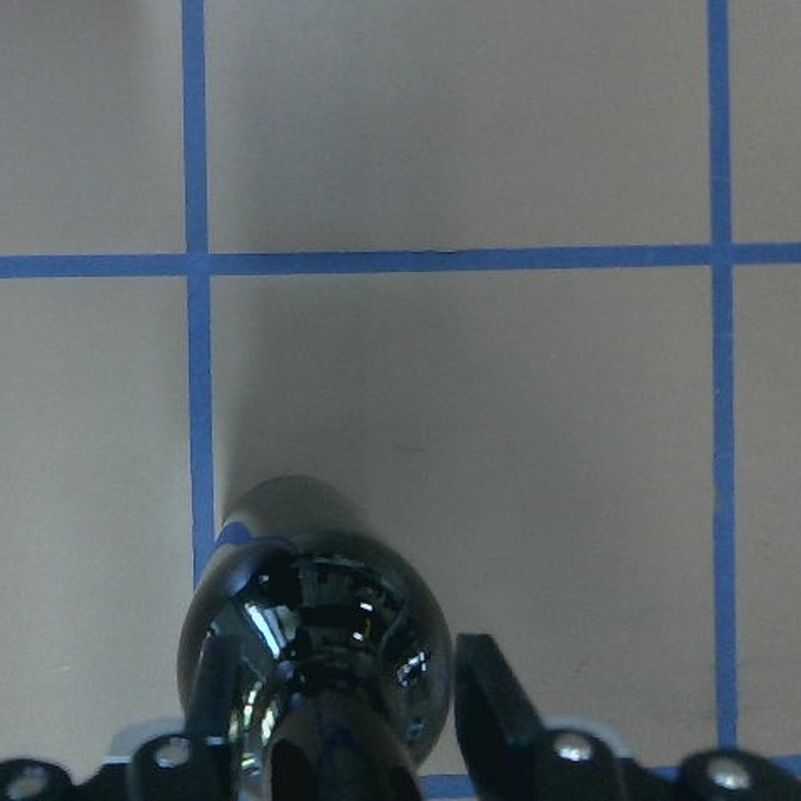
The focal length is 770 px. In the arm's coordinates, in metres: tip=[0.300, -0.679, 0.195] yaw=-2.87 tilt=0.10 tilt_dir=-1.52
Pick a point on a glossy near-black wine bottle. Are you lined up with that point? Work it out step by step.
Glossy near-black wine bottle: at (307, 628)
Spot straight below the gripper: (347, 680)
Error right in the image ~ -0.008 m
Error up in the image ~ 0.006 m
Image right, in the arm's axes = (cos(yaw), sin(yaw)) = (cos(-2.87), sin(-2.87)) = (-0.963, -0.268)
Image up, in the arm's axes = (-sin(yaw), cos(yaw)) = (0.268, -0.963)
Move = error right * image right + error up * image up = -0.008 * (-0.963, -0.268) + 0.006 * (0.268, -0.963) = (0.009, -0.004) m
Goal = tip + move = (0.300, -0.679) + (0.009, -0.004) = (0.309, -0.683) m
Distance to move = sqrt(0.009**2 + (-0.004)**2) = 0.010 m
Lined up (within 0.02 m)? 0.010 < 0.02, so yes
